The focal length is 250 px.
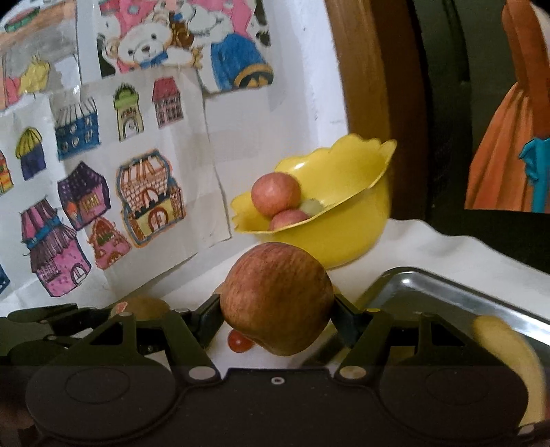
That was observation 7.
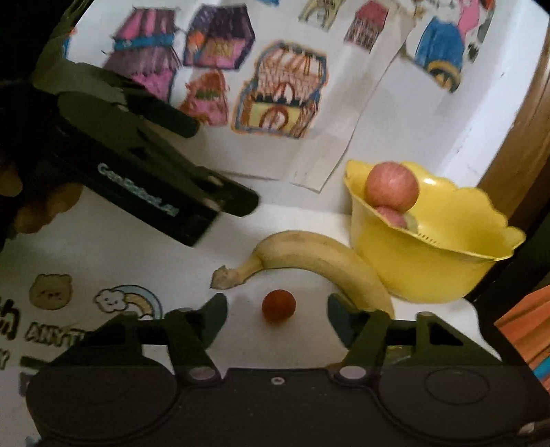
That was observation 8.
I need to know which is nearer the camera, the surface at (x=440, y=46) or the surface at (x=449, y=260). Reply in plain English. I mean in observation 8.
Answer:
Of the two, the surface at (x=440, y=46) and the surface at (x=449, y=260), the one nearest the camera is the surface at (x=449, y=260).
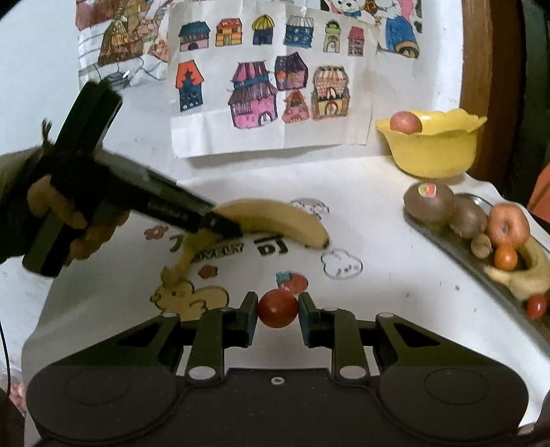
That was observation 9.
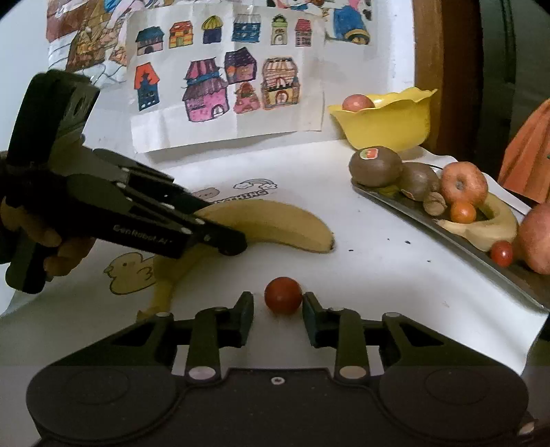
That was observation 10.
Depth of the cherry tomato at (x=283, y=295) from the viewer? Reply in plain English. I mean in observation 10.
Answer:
In camera coordinates, the cherry tomato at (x=283, y=295) has a depth of 5.8 inches.
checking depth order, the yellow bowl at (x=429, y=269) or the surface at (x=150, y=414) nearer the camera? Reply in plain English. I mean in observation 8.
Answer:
Measured from the camera, the closer of the yellow bowl at (x=429, y=269) and the surface at (x=150, y=414) is the surface at (x=150, y=414).
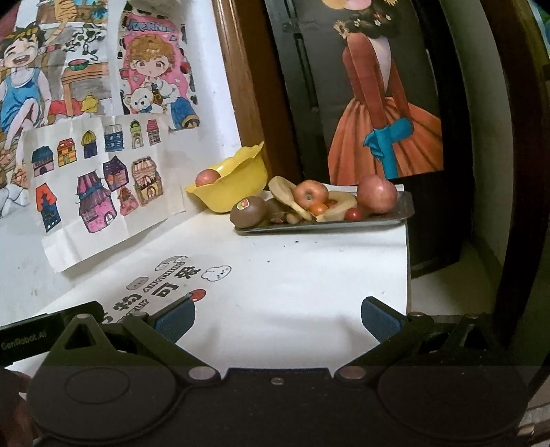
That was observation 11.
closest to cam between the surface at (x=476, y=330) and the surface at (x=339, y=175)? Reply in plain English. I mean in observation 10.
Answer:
Out of the surface at (x=476, y=330) and the surface at (x=339, y=175), closest to the camera is the surface at (x=476, y=330).
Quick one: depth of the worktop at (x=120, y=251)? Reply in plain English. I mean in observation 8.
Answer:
The depth at the worktop at (x=120, y=251) is 7.2 inches.
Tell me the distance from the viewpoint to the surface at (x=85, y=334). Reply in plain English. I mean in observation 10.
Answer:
The depth at the surface at (x=85, y=334) is 5.8 inches.
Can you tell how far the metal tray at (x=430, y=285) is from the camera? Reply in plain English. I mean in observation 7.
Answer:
The distance between the lens and the metal tray at (x=430, y=285) is 9.5 inches.
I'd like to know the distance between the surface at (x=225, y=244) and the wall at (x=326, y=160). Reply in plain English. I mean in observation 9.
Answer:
The distance of the surface at (x=225, y=244) from the wall at (x=326, y=160) is about 11.2 inches.
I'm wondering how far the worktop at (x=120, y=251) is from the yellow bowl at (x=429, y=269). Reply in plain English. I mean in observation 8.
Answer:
A straight line from the yellow bowl at (x=429, y=269) to the worktop at (x=120, y=251) would be 9.8 inches long.
